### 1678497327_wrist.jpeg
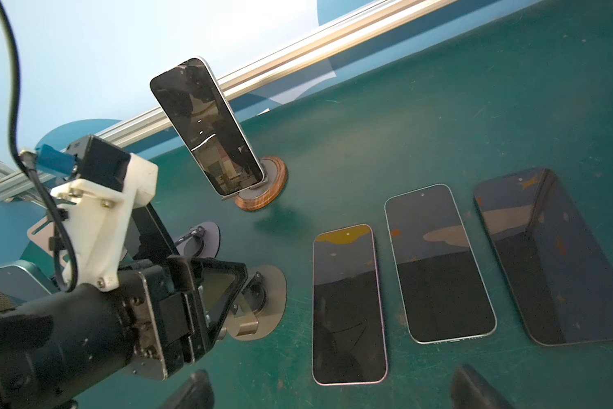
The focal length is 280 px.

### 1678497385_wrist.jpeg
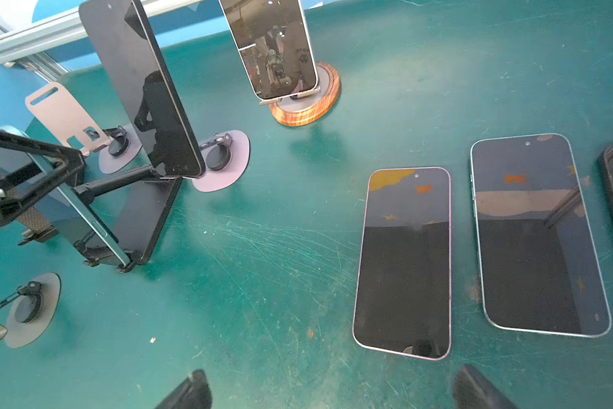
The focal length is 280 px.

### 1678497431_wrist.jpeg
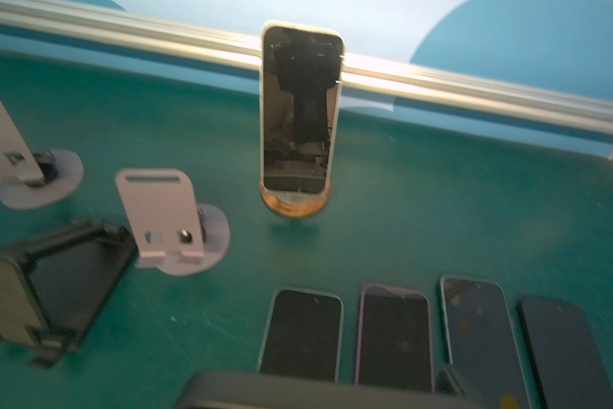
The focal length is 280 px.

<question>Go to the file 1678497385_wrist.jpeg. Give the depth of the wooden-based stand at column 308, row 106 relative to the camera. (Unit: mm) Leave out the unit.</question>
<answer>320</answer>
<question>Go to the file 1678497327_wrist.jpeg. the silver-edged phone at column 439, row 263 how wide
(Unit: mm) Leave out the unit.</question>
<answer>71</answer>
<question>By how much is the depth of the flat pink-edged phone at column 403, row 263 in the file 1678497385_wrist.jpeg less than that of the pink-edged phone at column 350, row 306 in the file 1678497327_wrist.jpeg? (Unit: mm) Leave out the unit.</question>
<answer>49</answer>
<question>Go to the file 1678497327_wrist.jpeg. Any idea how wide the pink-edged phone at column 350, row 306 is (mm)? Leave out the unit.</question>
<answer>70</answer>
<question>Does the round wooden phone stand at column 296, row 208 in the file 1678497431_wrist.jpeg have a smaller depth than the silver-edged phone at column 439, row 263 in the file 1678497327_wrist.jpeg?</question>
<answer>No</answer>
